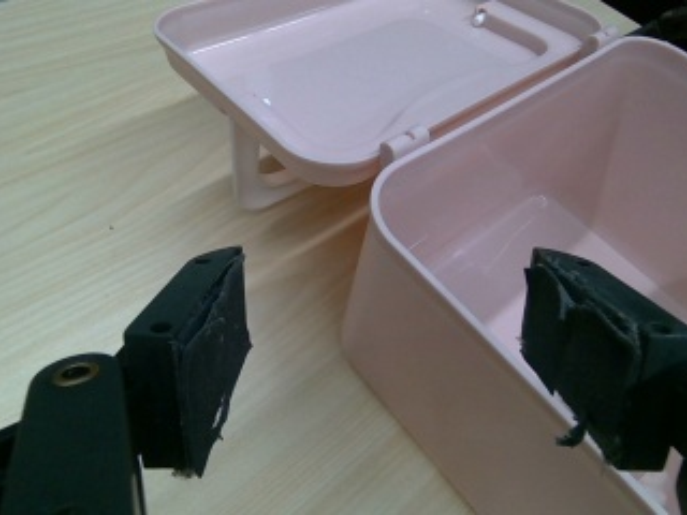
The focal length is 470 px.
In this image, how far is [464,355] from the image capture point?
0.157 metres

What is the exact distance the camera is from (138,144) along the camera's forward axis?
32.8 centimetres

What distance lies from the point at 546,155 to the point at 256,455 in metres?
0.244

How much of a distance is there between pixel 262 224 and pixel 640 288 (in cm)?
25.9

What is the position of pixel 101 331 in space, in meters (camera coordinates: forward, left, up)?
(0.254, 0.131, -0.040)

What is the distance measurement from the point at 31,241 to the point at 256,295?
0.453ft

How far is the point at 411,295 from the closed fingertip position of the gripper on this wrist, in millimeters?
53

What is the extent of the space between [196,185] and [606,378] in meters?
0.287

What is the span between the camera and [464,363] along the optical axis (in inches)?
6.31

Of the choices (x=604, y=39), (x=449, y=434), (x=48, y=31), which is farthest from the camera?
(x=48, y=31)

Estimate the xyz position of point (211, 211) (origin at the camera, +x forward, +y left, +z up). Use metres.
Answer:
(0.306, 0.086, 0.030)

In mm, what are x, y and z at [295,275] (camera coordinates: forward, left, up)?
(288, 30, -11)

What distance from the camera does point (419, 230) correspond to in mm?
245

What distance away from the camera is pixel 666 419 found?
0.072 meters

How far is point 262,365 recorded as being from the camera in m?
0.256

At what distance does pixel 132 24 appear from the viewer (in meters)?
0.399

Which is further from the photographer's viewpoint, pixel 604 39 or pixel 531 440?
pixel 604 39

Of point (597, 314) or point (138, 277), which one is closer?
point (597, 314)

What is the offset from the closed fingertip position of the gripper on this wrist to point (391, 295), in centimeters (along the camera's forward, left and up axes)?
(6.4, -0.8, -0.7)

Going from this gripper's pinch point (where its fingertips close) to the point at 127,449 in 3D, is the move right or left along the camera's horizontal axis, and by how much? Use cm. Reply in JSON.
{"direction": "left", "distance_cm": 3.6}

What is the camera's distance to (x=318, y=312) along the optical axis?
0.277 meters

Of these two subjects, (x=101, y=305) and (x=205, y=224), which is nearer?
(x=101, y=305)

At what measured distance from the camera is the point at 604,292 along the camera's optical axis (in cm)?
8.0

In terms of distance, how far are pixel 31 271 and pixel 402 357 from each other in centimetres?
21.8

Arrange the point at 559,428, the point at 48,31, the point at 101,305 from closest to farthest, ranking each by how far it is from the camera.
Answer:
the point at 559,428 → the point at 101,305 → the point at 48,31

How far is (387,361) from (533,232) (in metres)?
0.173

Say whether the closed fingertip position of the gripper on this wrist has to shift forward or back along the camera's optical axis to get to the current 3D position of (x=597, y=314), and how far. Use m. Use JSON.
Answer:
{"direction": "back", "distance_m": 0.036}
